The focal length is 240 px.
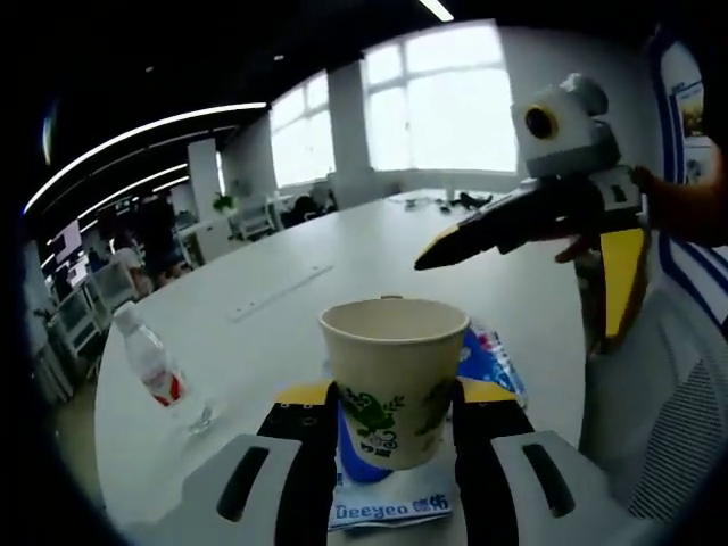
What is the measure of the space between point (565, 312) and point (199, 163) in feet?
19.813

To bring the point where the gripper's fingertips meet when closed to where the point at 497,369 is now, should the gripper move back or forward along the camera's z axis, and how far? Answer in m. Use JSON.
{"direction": "forward", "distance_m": 0.123}

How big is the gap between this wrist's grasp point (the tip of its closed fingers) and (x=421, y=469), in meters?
0.129

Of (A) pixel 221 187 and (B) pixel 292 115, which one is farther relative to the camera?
(A) pixel 221 187

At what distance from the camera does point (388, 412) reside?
3.45 inches

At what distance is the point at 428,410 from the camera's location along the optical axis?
0.091 metres

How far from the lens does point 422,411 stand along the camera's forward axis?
0.090m

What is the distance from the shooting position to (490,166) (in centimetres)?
199.7

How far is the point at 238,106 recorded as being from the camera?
259.3 cm

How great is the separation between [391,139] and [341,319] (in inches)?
111.96

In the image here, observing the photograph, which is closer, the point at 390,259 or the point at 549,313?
the point at 549,313

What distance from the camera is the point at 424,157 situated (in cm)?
234.1

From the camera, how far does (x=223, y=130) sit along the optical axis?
374.6 cm

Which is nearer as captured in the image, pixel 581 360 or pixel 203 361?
pixel 581 360

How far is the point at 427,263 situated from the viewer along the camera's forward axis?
0.191m

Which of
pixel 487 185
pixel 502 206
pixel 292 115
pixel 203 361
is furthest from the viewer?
pixel 292 115

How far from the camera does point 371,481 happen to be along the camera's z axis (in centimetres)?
15.6

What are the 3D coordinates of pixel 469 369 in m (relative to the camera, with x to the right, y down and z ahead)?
(0.095, 0.104, 0.257)

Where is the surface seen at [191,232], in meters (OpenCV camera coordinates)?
(-2.372, -0.570, 2.161)

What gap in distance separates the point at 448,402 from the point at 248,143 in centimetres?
573.5

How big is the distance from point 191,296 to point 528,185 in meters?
0.806

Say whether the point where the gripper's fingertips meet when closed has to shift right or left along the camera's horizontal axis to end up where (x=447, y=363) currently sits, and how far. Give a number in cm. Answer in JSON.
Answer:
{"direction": "right", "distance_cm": 2.6}

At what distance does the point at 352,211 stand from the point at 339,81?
252.7 cm

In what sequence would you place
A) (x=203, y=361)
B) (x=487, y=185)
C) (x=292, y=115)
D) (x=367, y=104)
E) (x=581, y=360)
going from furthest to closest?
(x=292, y=115)
(x=367, y=104)
(x=487, y=185)
(x=203, y=361)
(x=581, y=360)

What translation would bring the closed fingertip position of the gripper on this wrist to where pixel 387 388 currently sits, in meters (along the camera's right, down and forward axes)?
(0.002, -0.010, -0.040)

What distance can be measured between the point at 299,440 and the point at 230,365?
0.340m

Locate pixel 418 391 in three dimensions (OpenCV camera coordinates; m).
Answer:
(0.012, 0.043, 0.086)
